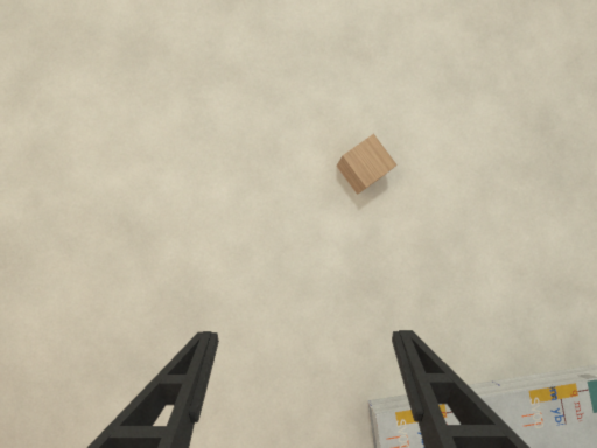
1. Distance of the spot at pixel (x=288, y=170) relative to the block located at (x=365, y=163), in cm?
The distance is about 6.8 centimetres.
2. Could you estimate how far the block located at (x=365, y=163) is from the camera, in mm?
292 millimetres, roughly.
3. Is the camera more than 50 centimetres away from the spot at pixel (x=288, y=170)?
no
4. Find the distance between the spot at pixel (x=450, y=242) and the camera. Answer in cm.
Looks like 32.2 centimetres.
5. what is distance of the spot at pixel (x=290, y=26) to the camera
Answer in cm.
I'd say 33.4 centimetres.
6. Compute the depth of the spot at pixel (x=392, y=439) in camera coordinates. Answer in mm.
Its depth is about 276 millimetres.
